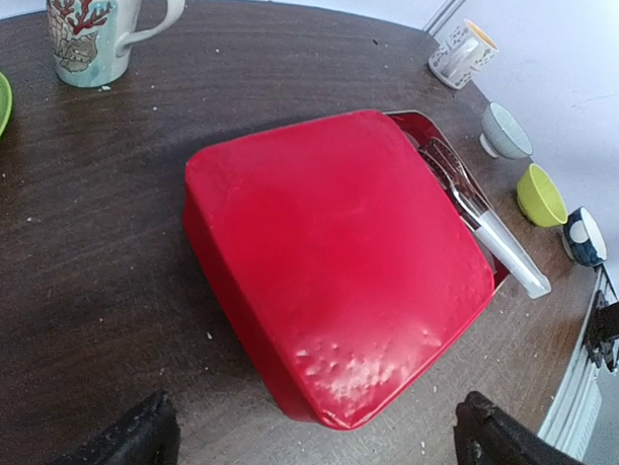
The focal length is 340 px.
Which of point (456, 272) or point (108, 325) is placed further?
point (456, 272)

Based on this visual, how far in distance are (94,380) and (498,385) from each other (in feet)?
1.19

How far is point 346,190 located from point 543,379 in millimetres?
366

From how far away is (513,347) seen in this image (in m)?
0.33

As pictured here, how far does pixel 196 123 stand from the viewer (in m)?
0.28

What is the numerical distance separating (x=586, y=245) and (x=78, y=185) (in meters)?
0.71

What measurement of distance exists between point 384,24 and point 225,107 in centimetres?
48.8

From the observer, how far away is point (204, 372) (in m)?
0.20

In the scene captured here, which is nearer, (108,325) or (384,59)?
(108,325)

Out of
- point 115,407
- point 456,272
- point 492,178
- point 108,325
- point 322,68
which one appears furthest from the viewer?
point 492,178

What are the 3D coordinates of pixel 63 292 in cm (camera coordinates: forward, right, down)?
(17.6, -15.7, 3.7)

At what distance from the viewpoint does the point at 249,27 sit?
390 millimetres

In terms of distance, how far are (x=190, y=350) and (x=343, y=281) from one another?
106mm

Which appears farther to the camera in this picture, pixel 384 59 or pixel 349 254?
pixel 384 59

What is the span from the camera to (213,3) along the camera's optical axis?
38.8cm

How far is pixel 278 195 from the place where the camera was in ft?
0.64

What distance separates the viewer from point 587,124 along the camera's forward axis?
0.55 metres

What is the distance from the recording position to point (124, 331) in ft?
0.60

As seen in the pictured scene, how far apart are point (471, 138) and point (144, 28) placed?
0.51 metres

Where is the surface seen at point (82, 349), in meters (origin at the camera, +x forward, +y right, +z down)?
(0.167, -0.138, 0.070)

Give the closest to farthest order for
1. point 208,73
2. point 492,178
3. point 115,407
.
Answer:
point 115,407, point 208,73, point 492,178

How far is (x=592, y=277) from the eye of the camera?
550 millimetres

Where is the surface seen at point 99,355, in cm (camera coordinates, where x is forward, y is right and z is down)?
(17.1, -12.8, 7.4)
